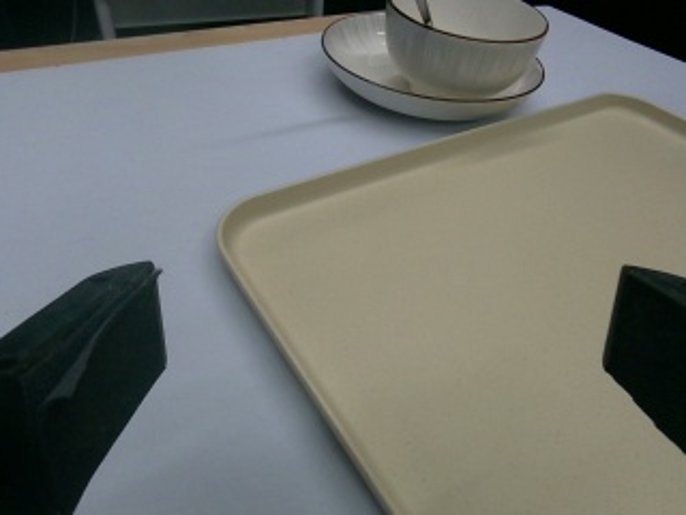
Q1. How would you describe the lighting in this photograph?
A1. The lighting is rather dim, with muted tones and dark areas along the upper edge.

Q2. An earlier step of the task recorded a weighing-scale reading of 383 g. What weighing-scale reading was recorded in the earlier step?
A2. 383 g

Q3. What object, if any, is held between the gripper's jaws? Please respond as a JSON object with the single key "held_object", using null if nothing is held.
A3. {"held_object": null}

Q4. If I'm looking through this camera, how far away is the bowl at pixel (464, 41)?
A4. 29.4 cm

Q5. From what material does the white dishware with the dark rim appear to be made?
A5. It appears to be made of glazed ceramic or porcelain.

